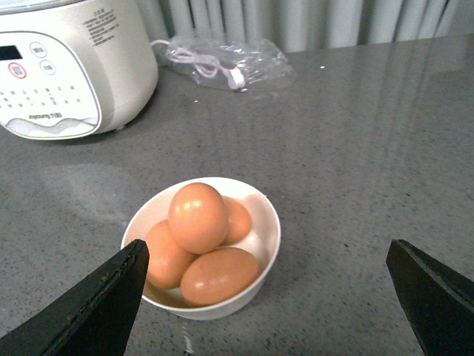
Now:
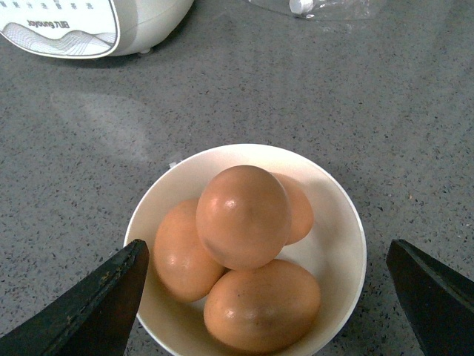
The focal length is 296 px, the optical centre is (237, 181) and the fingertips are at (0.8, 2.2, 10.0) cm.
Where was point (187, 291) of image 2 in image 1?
[168, 277]
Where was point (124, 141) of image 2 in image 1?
[109, 194]
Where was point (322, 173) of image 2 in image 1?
[251, 189]
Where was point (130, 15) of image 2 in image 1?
[109, 103]
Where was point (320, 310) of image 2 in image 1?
[258, 275]
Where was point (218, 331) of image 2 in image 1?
[190, 294]
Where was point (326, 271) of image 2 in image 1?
[264, 255]
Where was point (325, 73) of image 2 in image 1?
[258, 128]
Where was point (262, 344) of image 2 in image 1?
[219, 296]
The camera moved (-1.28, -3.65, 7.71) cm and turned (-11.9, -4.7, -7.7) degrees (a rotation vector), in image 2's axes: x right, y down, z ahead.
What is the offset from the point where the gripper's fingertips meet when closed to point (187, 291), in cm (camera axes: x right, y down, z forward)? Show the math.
Same point in image 1: (168, 277)
Lens distortion: small
With the camera's turn undone = (168, 277) rotated by (11.9, 4.7, 7.7) degrees = (188, 204)
Disparity in y = 204 - 291 = -87 px
Pixels from centre = 204 - 181 = 23 px
Depth = (focal length * move down - pixels from centre * move ahead) / disparity = (296 * (-3.65) - 23 * 7.71) / (-87) = (-1080.4 - 177.33) / (-87) = -1257.73 / (-87) = 14.5 cm
Right of the camera = (x - centre x) * depth / focal length = (187 - 237) * 14.5 / 296 = -2.4 cm
Down from the camera = (y - centre y) * depth / focal length = (291 - 181) * 14.5 / 296 = 5.4 cm
From the fingertips = (right, down, depth) - fingertips = (-2.4, 5.4, 14.5) - (0.8, 2.2, 10.0) = (-3.2, 3.2, 4.5) cm
Is that point where the fingertips would close? no
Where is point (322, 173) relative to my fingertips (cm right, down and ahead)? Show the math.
Same point in image 1: (251, 189)
Lens distortion: small
With the camera's turn undone = (251, 189) rotated by (11.9, 4.7, 7.7) degrees = (279, 130)
Disparity in x = 279 - 322 = -43 px
Pixels from centre = 279 - 237 = 42 px
Depth = (focal length * move right - pixels from centre * move ahead) / disparity = (296 * (-1.28) - 42 * 7.71) / (-43) = (-378.88 - 323.82) / (-43) = -702.7 / (-43) = 16.3 cm
Right of the camera = (x - centre x) * depth / focal length = (322 - 237) * 16.3 / 296 = 4.7 cm
Down from the camera = (y - centre y) * depth / focal length = (173 - 181) * 16.3 / 296 = -0.4 cm
From the fingertips = (right, down, depth) - fingertips = (4.7, -0.4, 16.3) - (0.8, 2.2, 10.0) = (3.9, -2.6, 6.3) cm
Is that point where the fingertips would close? no
